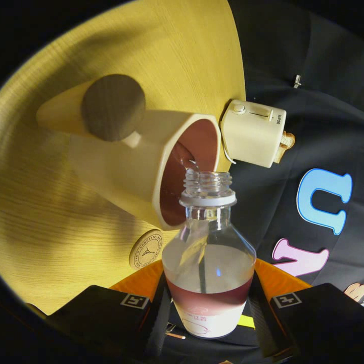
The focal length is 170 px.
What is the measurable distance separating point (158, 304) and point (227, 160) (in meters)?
0.561

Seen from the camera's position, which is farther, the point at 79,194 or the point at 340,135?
the point at 340,135

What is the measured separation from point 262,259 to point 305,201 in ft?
1.131

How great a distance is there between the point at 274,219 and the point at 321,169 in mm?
362

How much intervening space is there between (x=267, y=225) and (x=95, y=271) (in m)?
0.646

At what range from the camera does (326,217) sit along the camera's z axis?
1.635ft

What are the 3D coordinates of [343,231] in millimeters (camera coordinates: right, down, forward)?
(707, 254, 438)

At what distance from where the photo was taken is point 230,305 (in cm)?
7.9

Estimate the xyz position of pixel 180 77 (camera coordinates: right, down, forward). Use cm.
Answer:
(-1.2, -18.7, 21.1)

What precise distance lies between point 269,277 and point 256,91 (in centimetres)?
106.3

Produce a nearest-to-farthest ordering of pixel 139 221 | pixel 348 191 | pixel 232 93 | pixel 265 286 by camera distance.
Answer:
pixel 265 286 → pixel 139 221 → pixel 232 93 → pixel 348 191

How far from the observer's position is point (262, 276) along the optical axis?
8.8 cm

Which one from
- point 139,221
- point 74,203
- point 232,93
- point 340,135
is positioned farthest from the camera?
point 340,135

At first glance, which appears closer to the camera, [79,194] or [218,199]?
[218,199]

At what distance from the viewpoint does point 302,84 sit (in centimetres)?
61.1

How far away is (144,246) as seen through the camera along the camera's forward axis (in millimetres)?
248

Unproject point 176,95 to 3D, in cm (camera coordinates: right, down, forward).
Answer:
(-1.4, -15.3, 22.3)

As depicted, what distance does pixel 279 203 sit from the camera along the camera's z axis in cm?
60.5

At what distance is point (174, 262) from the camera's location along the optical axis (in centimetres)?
9.1

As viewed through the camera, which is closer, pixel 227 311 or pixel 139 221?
pixel 227 311

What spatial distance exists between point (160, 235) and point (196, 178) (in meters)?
0.228

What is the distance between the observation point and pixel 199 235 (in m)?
0.091

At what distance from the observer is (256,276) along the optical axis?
0.297 ft
